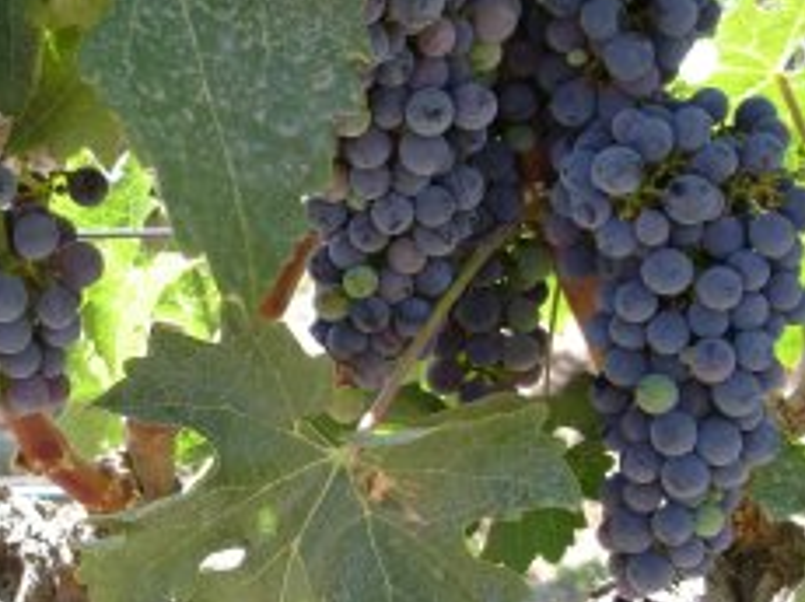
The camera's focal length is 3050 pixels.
<question>Looking at the grape stem @ x=435, y=323, how wide is it? Reply in plain English.</question>
<answer>3 mm</answer>
<question>How far from the camera would you say the grape stem @ x=435, y=323 is? Reply in plain English.</question>
<answer>Close to 781 mm.</answer>
